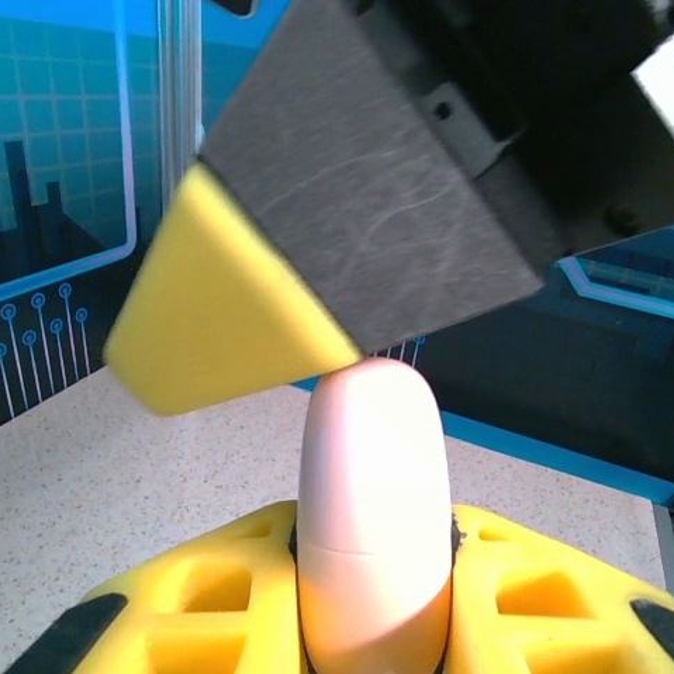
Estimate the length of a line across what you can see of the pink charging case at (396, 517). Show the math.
Actual size ≈ 1.9 cm
Edges: (297, 517), (452, 517)
Size in the image = 452 - 297 = 155 px
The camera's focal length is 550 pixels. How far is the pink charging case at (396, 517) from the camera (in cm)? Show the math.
Distance = focal length · actual size / size in the image = 550 · 1.9 / 155 = 6.7 cm
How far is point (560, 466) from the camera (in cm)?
67.9
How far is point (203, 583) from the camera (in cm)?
6.8
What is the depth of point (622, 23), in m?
0.07
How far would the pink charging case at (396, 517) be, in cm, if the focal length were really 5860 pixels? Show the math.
Distance = focal length · actual size / size in the image = 5860 · 1.9 / 155 = 71.8 cm
